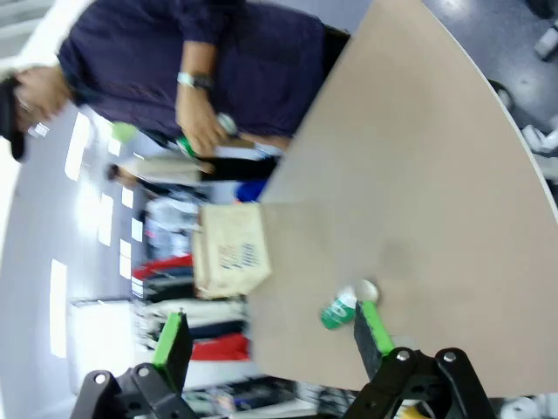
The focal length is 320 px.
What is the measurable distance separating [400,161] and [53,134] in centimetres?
395.9

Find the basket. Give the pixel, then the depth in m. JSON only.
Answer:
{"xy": [230, 250], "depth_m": 0.963}

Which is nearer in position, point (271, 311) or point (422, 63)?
point (422, 63)

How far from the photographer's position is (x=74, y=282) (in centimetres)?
376.1

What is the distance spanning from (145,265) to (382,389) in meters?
2.388

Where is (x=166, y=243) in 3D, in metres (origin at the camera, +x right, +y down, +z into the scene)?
(-2.638, 0.640, 7.062)

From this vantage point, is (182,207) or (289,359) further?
(182,207)

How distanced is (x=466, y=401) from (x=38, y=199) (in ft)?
11.982

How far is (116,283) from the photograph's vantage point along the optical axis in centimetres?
550.5

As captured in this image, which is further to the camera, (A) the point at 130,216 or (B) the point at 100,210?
(A) the point at 130,216

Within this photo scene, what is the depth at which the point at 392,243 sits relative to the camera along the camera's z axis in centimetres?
44.7

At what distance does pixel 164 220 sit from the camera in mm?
5162

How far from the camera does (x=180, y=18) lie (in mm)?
530

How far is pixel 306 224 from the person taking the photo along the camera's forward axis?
0.727 metres

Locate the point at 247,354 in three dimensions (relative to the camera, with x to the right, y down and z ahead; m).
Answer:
(-0.257, 1.119, 2.357)

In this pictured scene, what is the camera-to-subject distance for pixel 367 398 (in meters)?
0.080

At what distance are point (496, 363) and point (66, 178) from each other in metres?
4.651

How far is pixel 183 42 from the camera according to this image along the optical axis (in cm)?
57.3
